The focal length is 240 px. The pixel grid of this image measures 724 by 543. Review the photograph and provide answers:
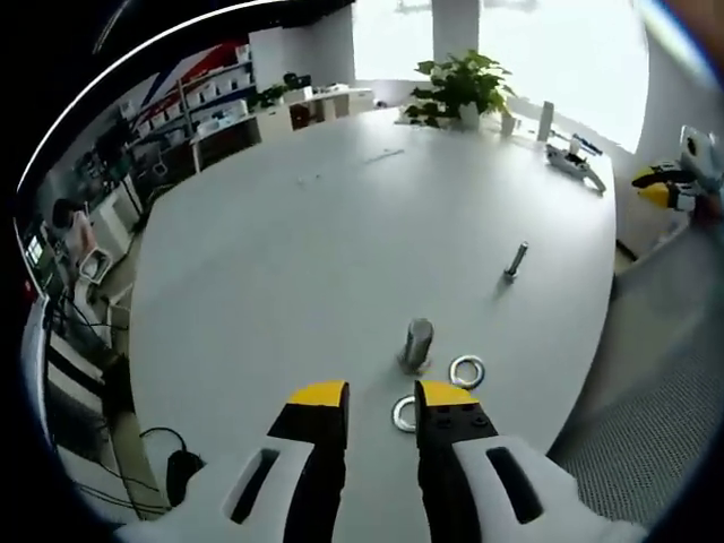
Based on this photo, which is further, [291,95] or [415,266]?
[291,95]

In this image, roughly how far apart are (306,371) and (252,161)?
2.404ft

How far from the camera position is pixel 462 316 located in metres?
0.25

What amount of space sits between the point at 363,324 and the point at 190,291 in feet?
0.93

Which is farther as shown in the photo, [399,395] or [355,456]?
[399,395]

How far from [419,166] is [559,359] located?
0.47 m

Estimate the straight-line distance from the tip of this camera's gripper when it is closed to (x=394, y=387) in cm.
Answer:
9.5

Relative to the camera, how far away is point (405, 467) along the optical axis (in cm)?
15.2

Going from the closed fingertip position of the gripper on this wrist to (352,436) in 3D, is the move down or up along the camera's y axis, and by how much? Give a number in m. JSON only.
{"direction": "down", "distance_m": 0.087}

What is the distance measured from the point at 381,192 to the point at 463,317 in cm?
28.3

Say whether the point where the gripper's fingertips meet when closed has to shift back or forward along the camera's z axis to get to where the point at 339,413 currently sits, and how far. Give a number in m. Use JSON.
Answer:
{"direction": "back", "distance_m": 0.047}

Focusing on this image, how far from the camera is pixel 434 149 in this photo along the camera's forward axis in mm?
593

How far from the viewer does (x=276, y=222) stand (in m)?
0.39

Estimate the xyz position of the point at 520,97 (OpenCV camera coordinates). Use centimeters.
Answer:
(140.1, -175.4, 154.6)

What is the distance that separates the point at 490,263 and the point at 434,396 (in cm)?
25.5

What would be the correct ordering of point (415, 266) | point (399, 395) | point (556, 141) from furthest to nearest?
point (556, 141), point (415, 266), point (399, 395)

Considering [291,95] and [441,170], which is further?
[291,95]

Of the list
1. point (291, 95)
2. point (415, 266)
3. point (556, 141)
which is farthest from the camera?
point (291, 95)

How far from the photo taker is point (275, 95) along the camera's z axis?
2248 mm

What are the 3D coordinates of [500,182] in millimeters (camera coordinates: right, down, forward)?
(274, -210, 459)

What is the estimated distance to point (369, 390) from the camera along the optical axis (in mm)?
201

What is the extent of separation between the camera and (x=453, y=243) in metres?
0.33

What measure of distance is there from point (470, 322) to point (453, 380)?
0.225ft

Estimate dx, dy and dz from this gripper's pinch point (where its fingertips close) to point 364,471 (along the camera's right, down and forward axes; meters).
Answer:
(-0.009, 0.112, 0.027)

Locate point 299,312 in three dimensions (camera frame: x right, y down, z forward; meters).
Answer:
(-0.090, 0.042, 0.261)

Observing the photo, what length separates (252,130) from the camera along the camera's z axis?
226.3cm

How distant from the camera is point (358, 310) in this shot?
0.855ft
